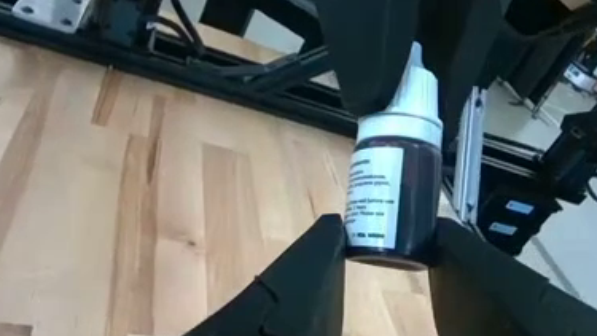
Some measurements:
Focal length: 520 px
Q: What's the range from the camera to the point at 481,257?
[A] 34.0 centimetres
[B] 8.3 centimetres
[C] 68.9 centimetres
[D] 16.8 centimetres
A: B
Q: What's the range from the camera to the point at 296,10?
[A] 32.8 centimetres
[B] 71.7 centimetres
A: B
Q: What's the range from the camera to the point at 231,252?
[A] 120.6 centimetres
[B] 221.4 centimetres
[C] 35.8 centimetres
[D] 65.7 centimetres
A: C
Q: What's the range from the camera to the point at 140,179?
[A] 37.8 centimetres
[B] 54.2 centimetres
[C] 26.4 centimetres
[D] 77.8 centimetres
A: A
